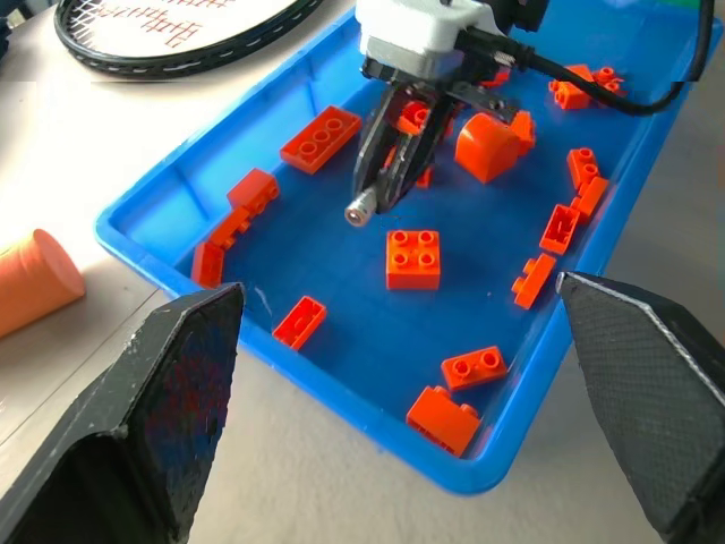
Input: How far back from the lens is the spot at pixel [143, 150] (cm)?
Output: 33.9
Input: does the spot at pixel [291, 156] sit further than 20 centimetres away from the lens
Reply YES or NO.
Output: YES
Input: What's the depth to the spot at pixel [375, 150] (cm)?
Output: 25.7
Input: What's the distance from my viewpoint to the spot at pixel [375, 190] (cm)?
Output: 26.2
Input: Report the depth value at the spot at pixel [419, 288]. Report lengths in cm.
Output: 25.7
